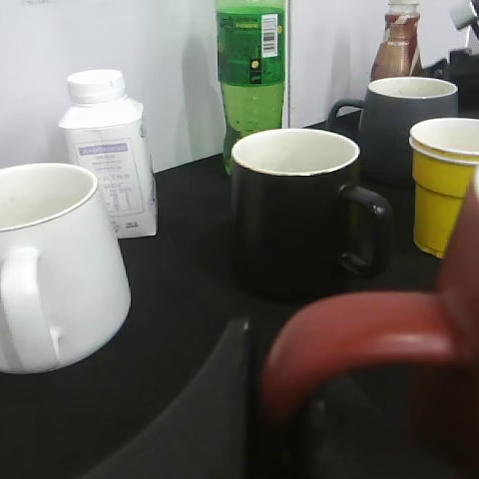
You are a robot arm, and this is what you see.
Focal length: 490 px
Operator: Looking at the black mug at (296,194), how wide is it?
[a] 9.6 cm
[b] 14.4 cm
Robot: a
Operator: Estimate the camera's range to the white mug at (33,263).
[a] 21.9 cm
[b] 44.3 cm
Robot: a
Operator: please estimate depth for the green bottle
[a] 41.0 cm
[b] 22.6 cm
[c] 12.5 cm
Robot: a
